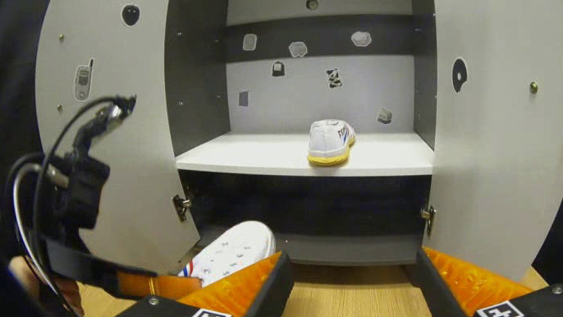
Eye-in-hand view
distance camera the spot at pixel (172, 74)
Give it in inches. Number only. 17.9
Measured from the camera, is the spot at pixel (395, 295) farther than the spot at pixel (219, 23)? Yes or no? no
Check whether the spot at pixel (326, 163) lies at a greater depth than the spot at pixel (531, 57). Yes or no? yes
What's the z-distance of the spot at pixel (475, 256) from the camera? Give it in inches. Number only. 7.7
How far is the spot at pixel (185, 103) from where the picture was taken? Give it in inches. Number only. 20.3
